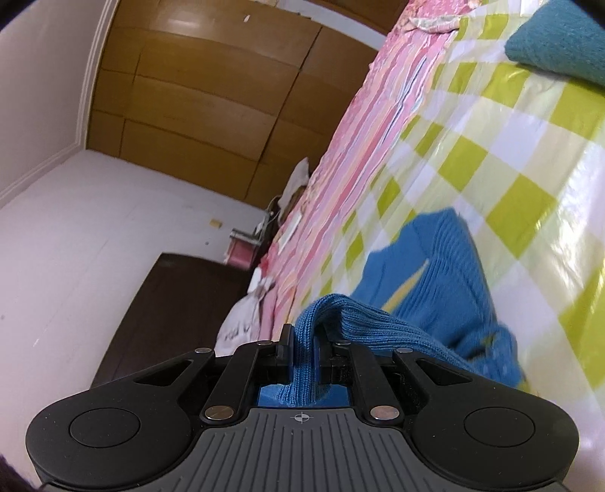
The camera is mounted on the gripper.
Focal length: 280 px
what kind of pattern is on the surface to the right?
it's a checked pattern in yellow-green and white.
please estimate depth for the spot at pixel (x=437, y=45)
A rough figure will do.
0.39 m
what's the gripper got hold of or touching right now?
a blue knitted garment
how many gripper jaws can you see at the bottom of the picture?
there are two jaws.
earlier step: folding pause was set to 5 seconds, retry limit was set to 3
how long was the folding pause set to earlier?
5 seconds
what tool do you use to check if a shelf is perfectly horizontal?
a spirit level
